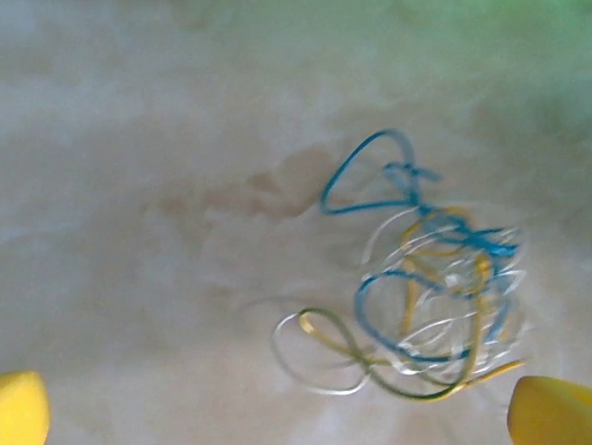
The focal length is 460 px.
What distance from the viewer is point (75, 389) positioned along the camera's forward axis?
15.1cm

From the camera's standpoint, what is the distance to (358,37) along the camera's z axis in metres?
0.214

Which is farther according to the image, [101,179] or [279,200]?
[279,200]

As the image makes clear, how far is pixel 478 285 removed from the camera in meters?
0.215

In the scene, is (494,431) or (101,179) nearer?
(101,179)

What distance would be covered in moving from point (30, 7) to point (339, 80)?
125mm

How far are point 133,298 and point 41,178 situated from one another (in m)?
0.053

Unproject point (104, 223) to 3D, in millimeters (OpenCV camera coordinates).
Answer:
(-69, 0, 163)

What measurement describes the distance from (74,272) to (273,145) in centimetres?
9.0

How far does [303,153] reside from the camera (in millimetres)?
195

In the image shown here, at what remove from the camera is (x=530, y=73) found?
0.815 ft

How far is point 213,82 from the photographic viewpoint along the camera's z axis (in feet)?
0.611

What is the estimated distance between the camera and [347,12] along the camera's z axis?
215 millimetres

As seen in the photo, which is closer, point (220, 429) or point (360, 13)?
point (220, 429)

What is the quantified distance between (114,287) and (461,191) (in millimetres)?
158

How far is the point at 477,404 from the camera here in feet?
0.670

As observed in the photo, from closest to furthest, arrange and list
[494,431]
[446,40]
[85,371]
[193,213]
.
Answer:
[85,371] → [193,213] → [494,431] → [446,40]

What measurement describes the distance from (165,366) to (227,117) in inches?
3.88

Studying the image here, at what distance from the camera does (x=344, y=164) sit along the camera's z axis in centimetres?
20.0

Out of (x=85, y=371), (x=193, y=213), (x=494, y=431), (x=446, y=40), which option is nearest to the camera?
(x=85, y=371)

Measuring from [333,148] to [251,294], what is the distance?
0.235 feet

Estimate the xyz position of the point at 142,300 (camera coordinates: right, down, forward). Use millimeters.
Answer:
(-55, 28, 163)

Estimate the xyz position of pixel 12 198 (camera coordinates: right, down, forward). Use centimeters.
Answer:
(-9.8, -0.8, 15.4)
